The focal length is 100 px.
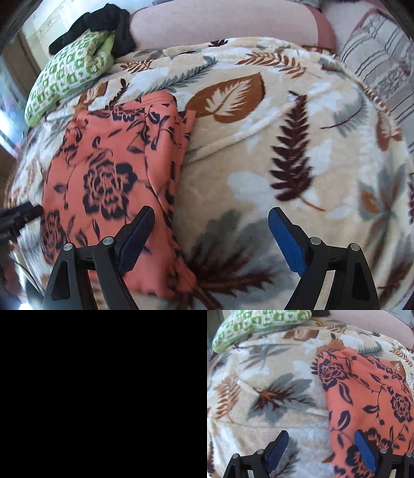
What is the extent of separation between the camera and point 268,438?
0.153 m

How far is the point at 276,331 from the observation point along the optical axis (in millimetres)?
355

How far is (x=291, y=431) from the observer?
16.6 cm

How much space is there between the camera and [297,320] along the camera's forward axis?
1.069 ft
